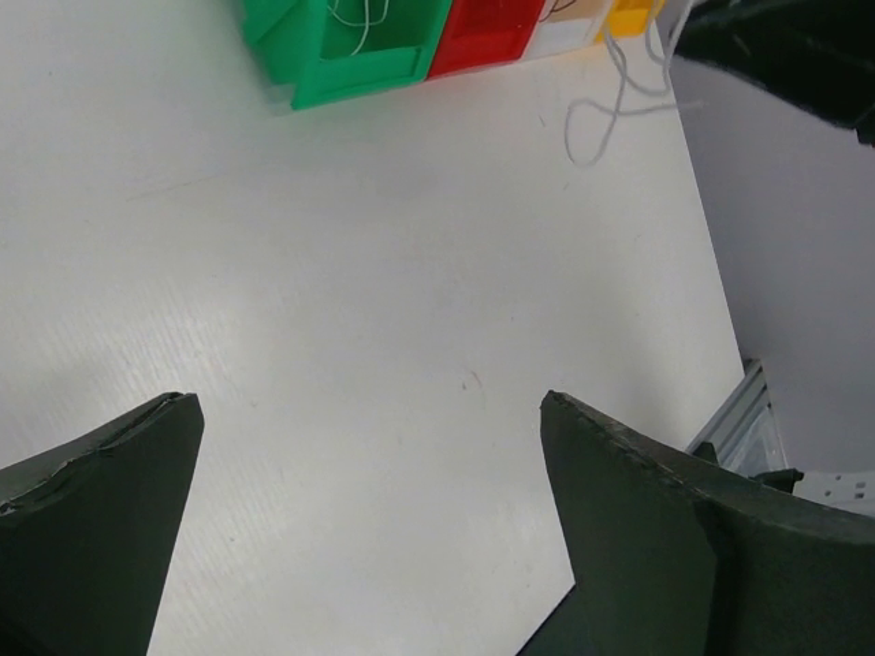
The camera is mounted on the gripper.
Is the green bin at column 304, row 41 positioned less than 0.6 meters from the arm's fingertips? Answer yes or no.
yes

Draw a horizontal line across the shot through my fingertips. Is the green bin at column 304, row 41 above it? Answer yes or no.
yes

